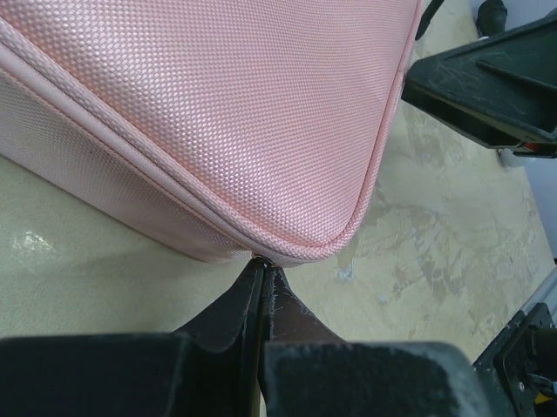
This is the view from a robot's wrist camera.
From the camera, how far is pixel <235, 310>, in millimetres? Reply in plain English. From where the picture was taken, pixel <235, 310> is about 90 millimetres away.
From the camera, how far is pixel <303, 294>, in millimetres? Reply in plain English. From where the picture was taken, pixel <303, 294> is about 232 millimetres away.
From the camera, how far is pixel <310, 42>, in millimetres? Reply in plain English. From where the picture was taken, pixel <310, 42> is about 140 millimetres away.
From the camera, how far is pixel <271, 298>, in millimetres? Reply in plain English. From where the picture was taken, pixel <271, 298> is about 98 millimetres away.
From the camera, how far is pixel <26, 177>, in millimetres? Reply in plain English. From where the picture was taken, pixel <26, 177> is about 151 millimetres away.
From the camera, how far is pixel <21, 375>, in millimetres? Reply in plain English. From where the picture was taken, pixel <21, 375> is about 31 millimetres away.
